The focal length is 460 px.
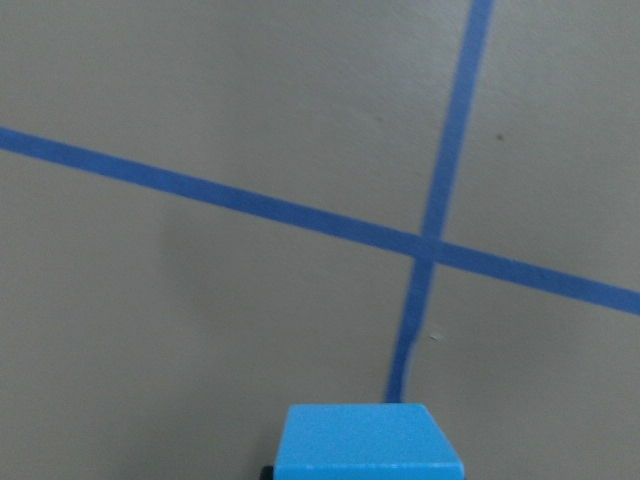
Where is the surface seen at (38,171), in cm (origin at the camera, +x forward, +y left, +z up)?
(22.4, 13.7, 3.3)

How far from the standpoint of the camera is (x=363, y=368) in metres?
0.22

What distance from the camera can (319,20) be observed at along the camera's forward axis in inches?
8.63

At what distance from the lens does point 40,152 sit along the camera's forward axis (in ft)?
0.73

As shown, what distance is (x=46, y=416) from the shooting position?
0.733ft

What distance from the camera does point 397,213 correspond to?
0.22 meters

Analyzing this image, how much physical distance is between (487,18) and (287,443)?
0.665 feet

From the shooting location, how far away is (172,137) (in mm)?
222

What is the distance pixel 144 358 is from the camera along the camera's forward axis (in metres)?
0.22

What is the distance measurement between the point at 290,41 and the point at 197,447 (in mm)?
199

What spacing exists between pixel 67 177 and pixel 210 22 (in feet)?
0.33

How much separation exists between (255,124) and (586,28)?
16.2 cm

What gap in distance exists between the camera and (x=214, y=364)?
22.0cm

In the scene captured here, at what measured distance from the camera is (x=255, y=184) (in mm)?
221

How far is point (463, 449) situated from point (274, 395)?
9.2 cm

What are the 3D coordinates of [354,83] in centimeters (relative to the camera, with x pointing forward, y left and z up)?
(21.9, -1.6, 7.3)

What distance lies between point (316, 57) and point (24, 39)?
143mm

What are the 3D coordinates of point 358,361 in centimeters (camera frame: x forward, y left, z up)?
(21.8, -1.8, -5.8)
